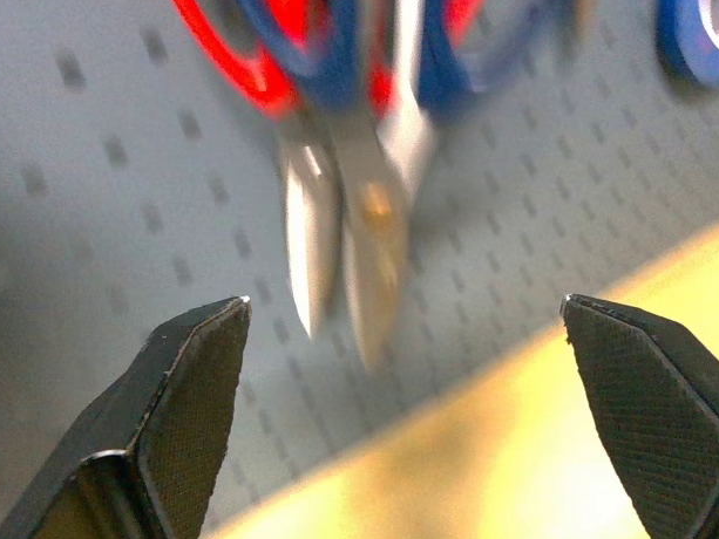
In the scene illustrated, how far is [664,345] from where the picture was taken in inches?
2.83

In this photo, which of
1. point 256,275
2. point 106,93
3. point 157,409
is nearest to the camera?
point 157,409

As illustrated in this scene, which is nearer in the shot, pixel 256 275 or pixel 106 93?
pixel 106 93

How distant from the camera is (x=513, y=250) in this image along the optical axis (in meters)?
0.223

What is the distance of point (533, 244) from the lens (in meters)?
0.227

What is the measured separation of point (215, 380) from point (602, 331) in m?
0.073

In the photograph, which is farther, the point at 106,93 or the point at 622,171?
the point at 622,171

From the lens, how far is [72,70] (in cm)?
13.1

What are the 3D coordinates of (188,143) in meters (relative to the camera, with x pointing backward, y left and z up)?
(-0.146, 0.054, 0.040)

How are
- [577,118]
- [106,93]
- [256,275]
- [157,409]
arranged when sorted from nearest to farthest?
[157,409], [106,93], [256,275], [577,118]

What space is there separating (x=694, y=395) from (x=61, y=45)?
16.5 cm

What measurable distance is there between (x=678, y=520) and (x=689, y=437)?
0.047 ft

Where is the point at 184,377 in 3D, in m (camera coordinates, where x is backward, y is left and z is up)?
(-0.069, 0.026, -0.016)

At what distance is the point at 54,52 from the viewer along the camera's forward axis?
0.127 metres

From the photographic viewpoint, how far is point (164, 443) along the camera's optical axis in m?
0.063

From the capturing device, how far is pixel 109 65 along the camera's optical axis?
13.2 cm

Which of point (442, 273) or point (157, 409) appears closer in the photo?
point (157, 409)

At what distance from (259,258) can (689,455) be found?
0.139 m

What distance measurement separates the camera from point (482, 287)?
0.228m

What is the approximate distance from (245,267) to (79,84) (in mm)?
76

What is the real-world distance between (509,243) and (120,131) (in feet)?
0.552

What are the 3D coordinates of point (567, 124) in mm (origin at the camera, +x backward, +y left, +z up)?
(-202, -92, 64)

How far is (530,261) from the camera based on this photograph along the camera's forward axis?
9.12 inches
